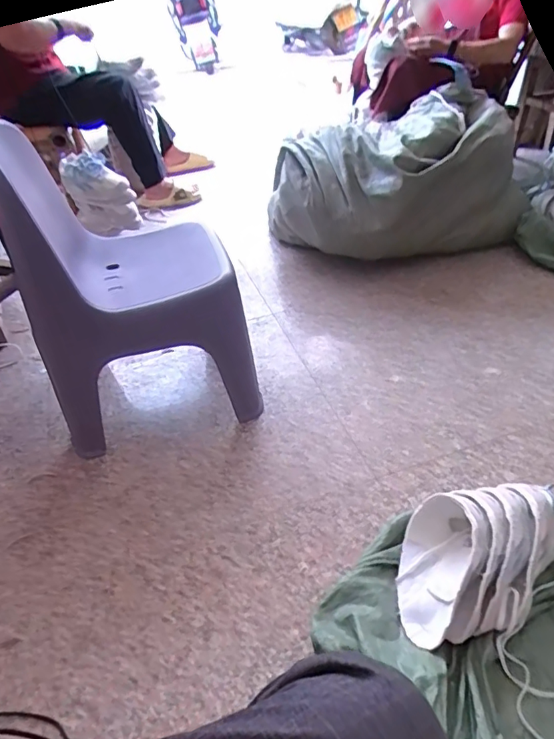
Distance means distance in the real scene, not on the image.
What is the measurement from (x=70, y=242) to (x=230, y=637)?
0.734 metres

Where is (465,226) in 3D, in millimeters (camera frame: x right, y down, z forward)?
(600, -455, 1583)

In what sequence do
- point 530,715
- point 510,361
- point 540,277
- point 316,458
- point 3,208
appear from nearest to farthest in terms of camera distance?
point 530,715
point 3,208
point 316,458
point 510,361
point 540,277

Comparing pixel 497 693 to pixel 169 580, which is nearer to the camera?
pixel 497 693

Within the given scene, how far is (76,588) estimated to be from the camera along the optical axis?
81.6 centimetres

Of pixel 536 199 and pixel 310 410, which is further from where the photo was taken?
pixel 536 199

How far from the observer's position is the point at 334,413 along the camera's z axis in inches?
43.64

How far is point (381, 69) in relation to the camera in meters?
2.072

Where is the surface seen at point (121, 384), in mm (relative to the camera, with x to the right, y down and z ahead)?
(-360, 35, 1154)

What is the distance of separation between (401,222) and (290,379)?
0.622 meters

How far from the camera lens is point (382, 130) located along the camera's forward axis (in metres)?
1.595

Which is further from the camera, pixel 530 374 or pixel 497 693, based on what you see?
pixel 530 374

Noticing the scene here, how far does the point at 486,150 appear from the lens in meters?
1.505

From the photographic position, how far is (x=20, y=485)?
3.115 feet

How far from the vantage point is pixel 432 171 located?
141.1 cm

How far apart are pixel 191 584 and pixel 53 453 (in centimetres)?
40.8

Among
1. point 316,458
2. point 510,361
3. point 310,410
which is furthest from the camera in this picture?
point 510,361

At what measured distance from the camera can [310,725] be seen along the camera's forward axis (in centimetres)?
28.4

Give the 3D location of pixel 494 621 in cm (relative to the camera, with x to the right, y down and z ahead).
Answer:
(31.1, 36.0, 71.1)

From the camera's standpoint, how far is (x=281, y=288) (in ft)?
4.990

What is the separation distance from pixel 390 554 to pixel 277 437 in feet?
1.089

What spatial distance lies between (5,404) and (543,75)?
8.368 feet

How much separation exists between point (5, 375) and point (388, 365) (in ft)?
2.979
